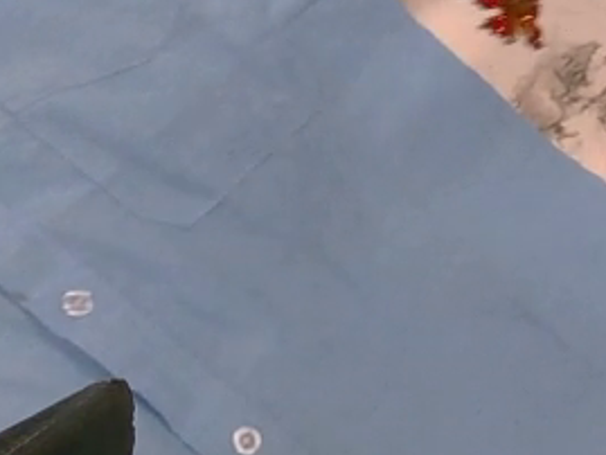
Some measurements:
Need the farther of point 571,190 and point 345,413 from the camera. Use a full sentence. Answer: Given point 571,190 and point 345,413, the farther one from the lens is point 571,190.
Quick one: depth of point 388,88? A rough figure will do. Use a full sentence. Answer: The distance between the lens and point 388,88 is 430 millimeters.
Tell me if point 226,201 is beyond 200 millimeters from the camera. Answer: yes
How far is point 492,302 from where the picture was taken? A rough figure will do. Use a full sentence. Answer: Seen from the camera, point 492,302 lies at a depth of 399 millimeters.
What's the z-distance of point 251,255 from the camera? A rough figure will do. Use a full sentence. Answer: The distance between the lens and point 251,255 is 381 millimeters.
Give the 3D distance separating point 226,201 and point 251,255. A rough figure will do. Use a full sentence. Answer: The vector from point 226,201 to point 251,255 has a length of 26 millimeters.
What's the distance to point 228,237 from the camera position? A rough figure will do. Use a full sentence. Answer: Along the camera's viewing axis, point 228,237 is 381 millimeters out.
